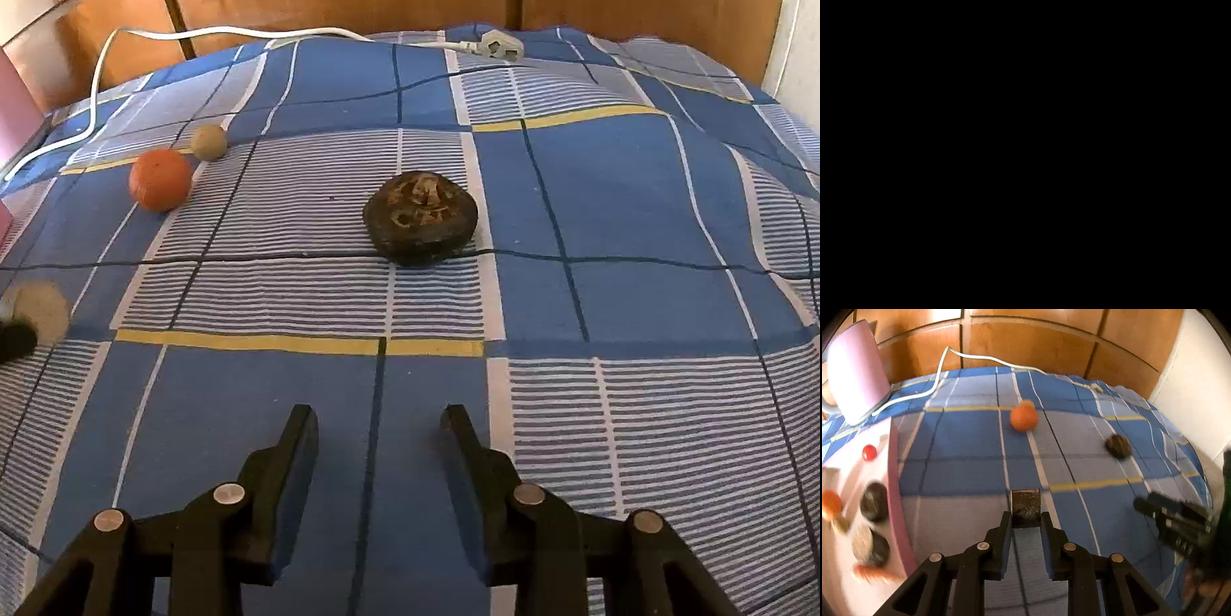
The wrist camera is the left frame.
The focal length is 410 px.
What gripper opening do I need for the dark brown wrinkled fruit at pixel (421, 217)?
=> 4.7 cm.
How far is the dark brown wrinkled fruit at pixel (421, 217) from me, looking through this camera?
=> 15.9 cm.
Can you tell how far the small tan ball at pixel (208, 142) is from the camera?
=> 23.8 cm.
